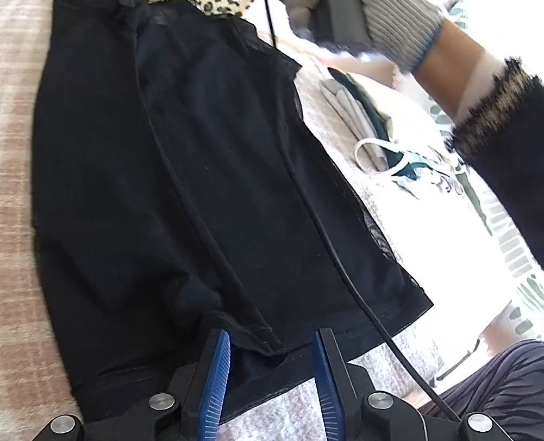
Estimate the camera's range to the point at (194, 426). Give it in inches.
2.6 inches.
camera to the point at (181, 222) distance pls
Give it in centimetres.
24.5 centimetres.
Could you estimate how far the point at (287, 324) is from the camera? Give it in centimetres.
23.3 centimetres.
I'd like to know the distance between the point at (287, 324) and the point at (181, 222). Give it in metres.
0.109 metres.
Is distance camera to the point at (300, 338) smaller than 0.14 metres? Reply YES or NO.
NO.
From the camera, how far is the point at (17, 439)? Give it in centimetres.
11.4 centimetres.
